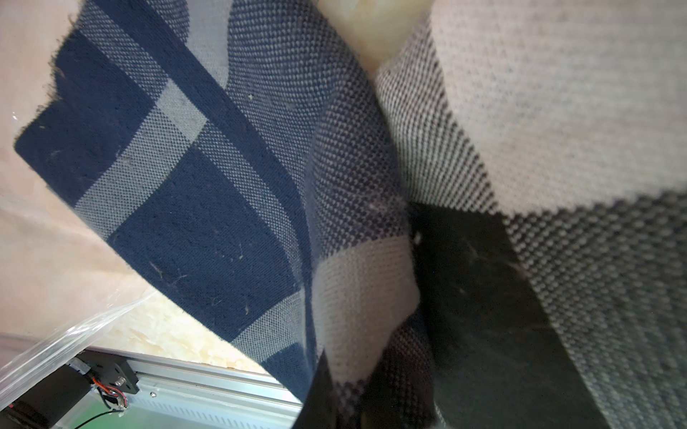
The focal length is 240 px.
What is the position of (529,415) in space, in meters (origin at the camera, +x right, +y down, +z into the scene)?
(0.068, 0.070, 0.088)

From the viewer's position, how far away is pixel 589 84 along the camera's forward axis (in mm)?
46

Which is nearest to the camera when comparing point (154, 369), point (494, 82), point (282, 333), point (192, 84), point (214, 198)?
point (494, 82)

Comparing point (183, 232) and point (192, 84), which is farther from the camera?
point (183, 232)

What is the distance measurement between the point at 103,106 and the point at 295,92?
0.113 metres

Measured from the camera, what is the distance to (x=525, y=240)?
0.204 feet

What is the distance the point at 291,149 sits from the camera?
0.340 feet

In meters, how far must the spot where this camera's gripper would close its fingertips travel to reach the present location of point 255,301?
0.091

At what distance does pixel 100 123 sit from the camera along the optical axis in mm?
128

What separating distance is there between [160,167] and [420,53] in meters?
0.139

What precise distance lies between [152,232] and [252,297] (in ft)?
0.241

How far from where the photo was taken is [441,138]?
0.066m

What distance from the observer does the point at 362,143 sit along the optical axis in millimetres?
76

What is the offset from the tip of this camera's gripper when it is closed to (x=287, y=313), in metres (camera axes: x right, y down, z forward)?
(-0.038, 0.014, 0.065)

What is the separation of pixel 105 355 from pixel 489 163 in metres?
0.526

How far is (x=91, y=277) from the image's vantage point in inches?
11.22

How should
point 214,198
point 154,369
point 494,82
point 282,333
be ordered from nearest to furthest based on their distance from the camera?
point 494,82, point 214,198, point 282,333, point 154,369

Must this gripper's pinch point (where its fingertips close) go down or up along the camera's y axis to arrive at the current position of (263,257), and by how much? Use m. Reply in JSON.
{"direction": "up", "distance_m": 0.024}

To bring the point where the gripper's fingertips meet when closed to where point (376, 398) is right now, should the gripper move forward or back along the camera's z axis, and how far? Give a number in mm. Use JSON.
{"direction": "back", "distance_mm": 32}

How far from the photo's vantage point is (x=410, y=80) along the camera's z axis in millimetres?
66

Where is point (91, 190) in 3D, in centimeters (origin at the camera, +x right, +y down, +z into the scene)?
(-15.2, -1.1, 14.4)

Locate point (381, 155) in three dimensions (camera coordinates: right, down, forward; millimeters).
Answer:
(12, -16, 77)

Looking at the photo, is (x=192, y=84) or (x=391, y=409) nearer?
(x=391, y=409)

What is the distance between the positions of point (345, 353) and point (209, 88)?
112 millimetres

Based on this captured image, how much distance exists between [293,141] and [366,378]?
0.270 feet

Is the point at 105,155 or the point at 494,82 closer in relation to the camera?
the point at 494,82

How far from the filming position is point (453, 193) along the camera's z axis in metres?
0.071
